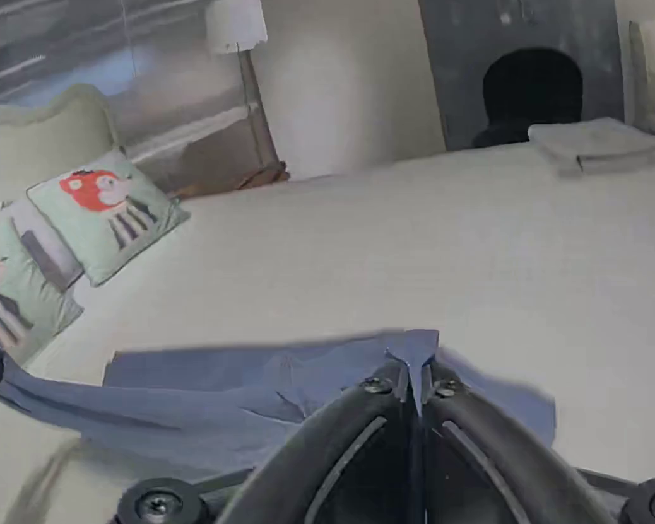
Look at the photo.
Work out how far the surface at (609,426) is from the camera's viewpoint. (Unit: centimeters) approximately 21.8 centimeters
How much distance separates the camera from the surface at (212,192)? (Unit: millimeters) approximately 2192 millimeters
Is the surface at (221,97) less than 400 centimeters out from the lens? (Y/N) Y
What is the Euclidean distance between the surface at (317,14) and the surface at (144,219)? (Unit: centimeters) approximately 205.9 centimeters
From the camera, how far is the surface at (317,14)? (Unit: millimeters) approximately 2210 millimeters
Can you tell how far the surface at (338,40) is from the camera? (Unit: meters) approximately 2.266 meters
